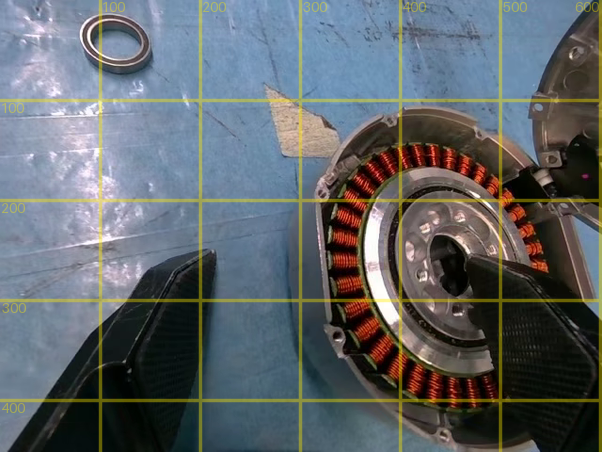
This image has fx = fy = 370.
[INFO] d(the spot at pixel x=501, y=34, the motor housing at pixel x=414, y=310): 18.3 centimeters.
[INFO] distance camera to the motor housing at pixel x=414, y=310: 9.7 centimeters.
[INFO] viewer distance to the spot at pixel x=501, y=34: 20.0 centimeters.
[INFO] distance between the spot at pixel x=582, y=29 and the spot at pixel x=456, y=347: 9.2 centimeters.
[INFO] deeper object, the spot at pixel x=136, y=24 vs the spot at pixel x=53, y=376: The spot at pixel x=136, y=24.
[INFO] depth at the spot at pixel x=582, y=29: 9.8 centimeters.
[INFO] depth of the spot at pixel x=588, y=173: 11.2 centimeters.
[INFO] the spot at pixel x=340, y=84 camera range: 14.8 centimeters.
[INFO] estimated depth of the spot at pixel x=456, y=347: 9.8 centimeters.
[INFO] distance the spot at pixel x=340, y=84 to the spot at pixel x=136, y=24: 7.6 centimeters.
